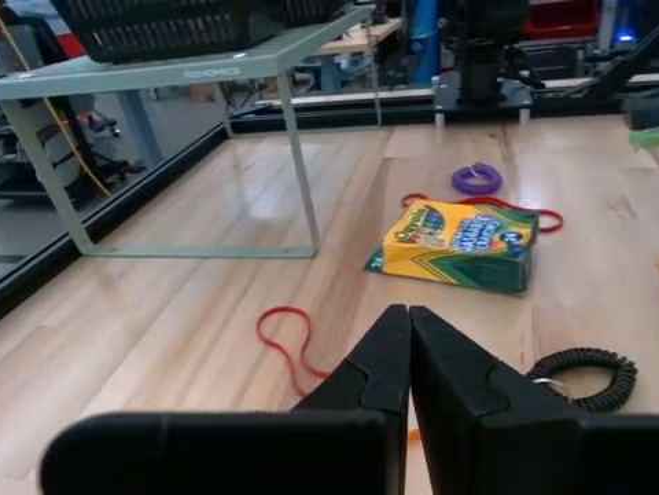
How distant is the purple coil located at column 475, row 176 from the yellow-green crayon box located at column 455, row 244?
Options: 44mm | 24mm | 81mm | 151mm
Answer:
151mm
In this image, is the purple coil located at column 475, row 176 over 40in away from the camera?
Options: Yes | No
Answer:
No
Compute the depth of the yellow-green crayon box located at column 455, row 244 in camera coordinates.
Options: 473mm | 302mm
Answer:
302mm
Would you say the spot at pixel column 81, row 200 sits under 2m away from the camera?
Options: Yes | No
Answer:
No
